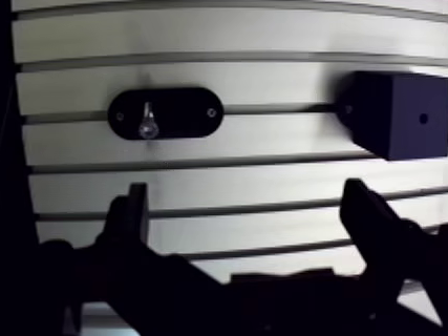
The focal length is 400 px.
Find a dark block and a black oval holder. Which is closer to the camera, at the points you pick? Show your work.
Dark block: pixel (396, 118), depth ≈ 30.8 cm
Black oval holder: pixel (190, 113), depth ≈ 35.9 cm
Compare the depths: 30.8 < 35.9
Closer to the camera: dark block
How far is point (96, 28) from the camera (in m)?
0.352
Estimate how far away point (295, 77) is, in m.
0.369
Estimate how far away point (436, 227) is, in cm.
41.5
